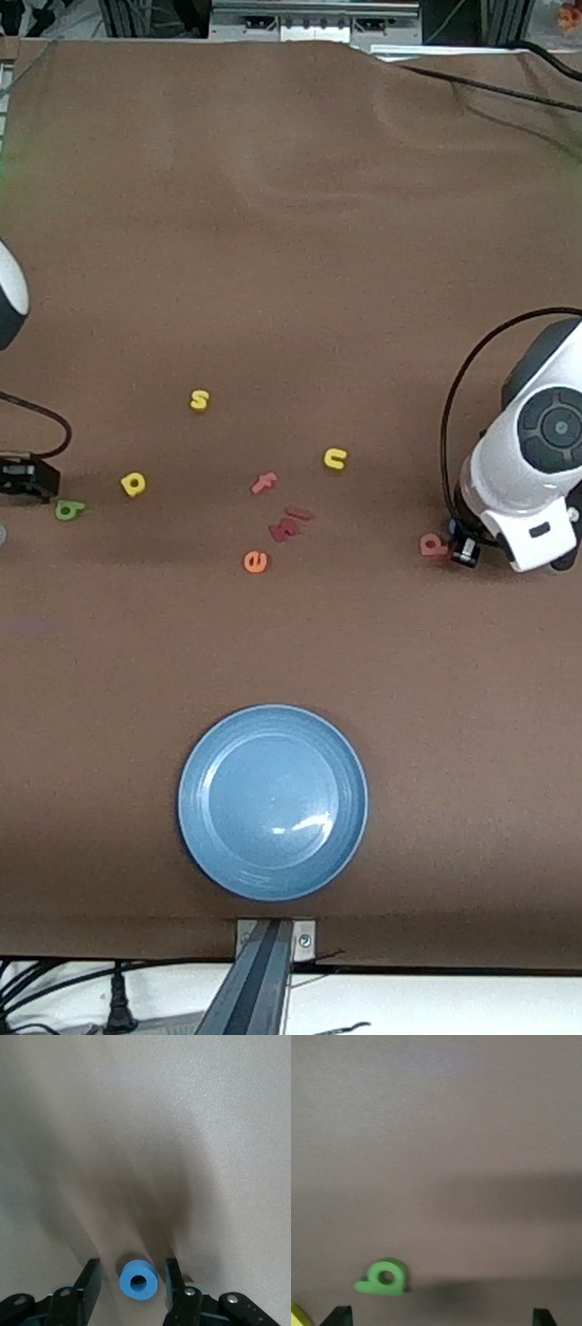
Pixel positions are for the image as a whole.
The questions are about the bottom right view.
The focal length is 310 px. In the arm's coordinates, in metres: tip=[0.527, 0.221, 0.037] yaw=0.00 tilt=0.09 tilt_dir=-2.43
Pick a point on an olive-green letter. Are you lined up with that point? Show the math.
Olive-green letter: pixel (385, 1278)
Spot straight below the gripper: (453, 1281)
Offset right in the picture ~ -0.046 m
Offset up in the picture ~ 0.002 m
Picture right, in the arm's axes = (cos(yaw), sin(yaw)) = (cos(0.00), sin(0.00)) = (1.000, 0.000)
Picture up, in the arm's axes = (-sin(yaw), cos(yaw)) = (0.000, 1.000)
Move = offset right * picture right + offset up * picture up = -0.046 * (1.000, 0.000) + 0.002 * (0.000, 1.000) = (-0.046, 0.002) m
New position = tip + move = (0.527, 0.221) + (-0.046, 0.002) = (0.481, 0.223) m
Distance to move = sqrt((-0.046)**2 + 0.002**2) = 0.046 m
Lined up (within 0.02 m)? 0.046 >= 0.02, so no
